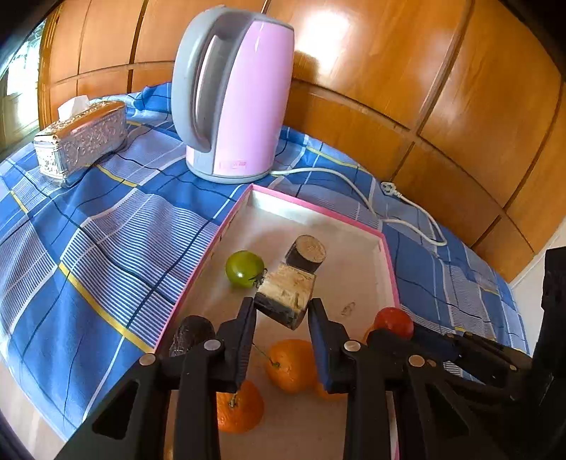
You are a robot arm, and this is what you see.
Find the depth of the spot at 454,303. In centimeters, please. 27.9 centimeters.
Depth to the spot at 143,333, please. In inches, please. 5.1 inches.
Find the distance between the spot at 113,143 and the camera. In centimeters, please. 27.1 centimeters.
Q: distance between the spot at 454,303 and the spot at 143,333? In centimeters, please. 43.3 centimeters.
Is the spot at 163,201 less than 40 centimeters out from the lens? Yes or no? Yes.
